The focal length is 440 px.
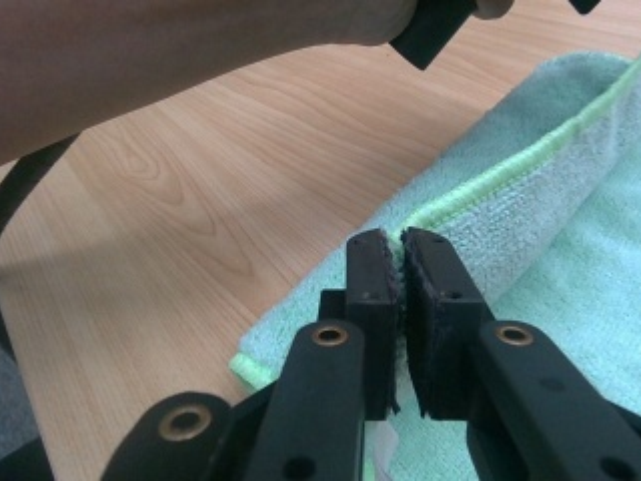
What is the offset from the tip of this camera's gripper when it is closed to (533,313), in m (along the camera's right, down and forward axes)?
(0.066, 0.023, 0.054)

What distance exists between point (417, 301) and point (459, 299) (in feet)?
0.04

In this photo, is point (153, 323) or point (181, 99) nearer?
point (153, 323)

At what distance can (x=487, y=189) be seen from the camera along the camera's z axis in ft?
0.38

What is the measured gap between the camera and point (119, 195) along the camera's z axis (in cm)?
27.5

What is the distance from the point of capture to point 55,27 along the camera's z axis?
139mm

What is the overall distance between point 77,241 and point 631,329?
26.9 cm

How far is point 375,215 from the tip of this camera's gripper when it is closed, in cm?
10.5

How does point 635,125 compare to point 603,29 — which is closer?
point 635,125

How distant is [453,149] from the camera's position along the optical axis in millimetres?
230

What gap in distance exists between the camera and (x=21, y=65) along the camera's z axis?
142mm

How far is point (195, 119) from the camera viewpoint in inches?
12.98

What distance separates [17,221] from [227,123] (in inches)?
5.58

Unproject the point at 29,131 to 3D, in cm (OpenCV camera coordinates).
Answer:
(-10.0, -3.8, 15.9)

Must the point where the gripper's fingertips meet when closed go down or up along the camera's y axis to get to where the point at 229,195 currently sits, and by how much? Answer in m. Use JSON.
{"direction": "up", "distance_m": 0.032}

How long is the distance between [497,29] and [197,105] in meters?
0.26

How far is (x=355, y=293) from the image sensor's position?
0.258 ft

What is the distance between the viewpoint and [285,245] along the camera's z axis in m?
0.22

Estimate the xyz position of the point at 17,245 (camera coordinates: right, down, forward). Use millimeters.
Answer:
(-169, 3, 257)

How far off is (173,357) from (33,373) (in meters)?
0.06

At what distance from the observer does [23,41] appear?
13.9cm

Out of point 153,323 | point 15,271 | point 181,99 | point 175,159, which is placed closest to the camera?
point 153,323

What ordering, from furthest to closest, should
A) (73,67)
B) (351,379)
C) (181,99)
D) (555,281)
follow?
(181,99)
(555,281)
(73,67)
(351,379)

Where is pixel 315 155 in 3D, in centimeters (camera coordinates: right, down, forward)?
(-0.2, -5.2, 26.9)

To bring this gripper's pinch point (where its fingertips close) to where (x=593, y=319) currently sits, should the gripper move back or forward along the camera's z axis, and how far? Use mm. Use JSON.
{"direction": "forward", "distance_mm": 47}

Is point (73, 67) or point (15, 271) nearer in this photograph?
point (73, 67)

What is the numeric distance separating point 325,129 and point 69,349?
0.19m
